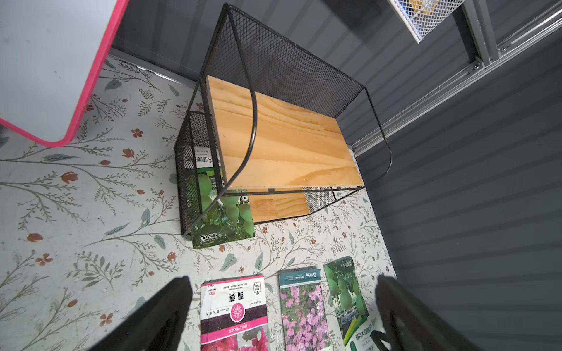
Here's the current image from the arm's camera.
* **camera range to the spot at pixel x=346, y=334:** 0.419m.
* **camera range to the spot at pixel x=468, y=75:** 0.581m.
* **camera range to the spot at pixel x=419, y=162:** 0.672m.
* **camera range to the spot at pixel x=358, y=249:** 0.560m.
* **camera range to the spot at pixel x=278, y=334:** 0.339m.
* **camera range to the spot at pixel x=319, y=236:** 0.493m.
